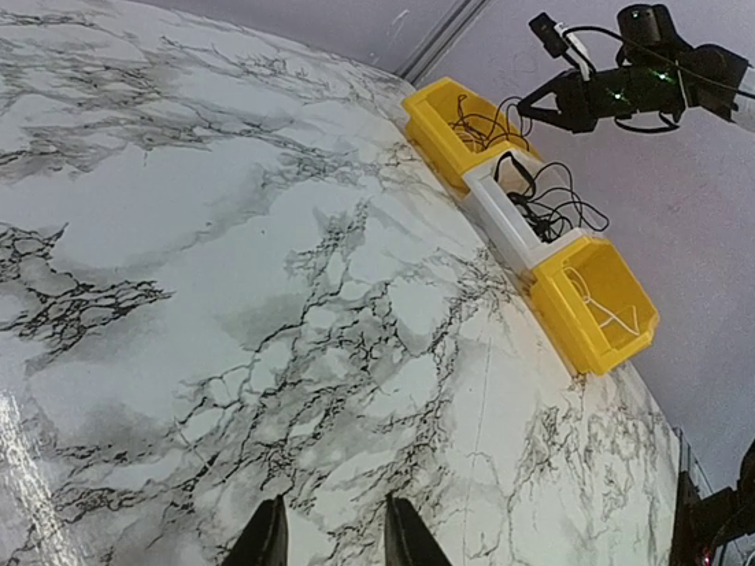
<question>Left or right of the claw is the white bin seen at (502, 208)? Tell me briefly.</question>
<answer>Right for the white bin seen at (502, 208).</answer>
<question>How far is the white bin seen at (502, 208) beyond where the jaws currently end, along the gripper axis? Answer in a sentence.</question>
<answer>That'd be 359 millimeters.</answer>
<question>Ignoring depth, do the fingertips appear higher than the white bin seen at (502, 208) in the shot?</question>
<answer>No.</answer>
